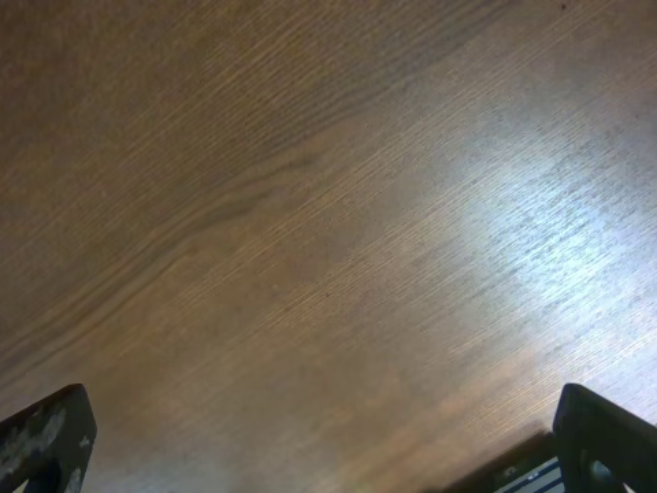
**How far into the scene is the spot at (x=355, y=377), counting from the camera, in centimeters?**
34.2 centimeters

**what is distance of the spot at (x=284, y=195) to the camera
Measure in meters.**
0.282 meters

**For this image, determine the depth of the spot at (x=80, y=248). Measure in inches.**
11.1 inches

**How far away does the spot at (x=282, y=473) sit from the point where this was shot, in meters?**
0.373 meters

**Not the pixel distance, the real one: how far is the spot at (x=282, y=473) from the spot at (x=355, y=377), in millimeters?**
112 millimeters

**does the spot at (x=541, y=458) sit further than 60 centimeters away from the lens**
no

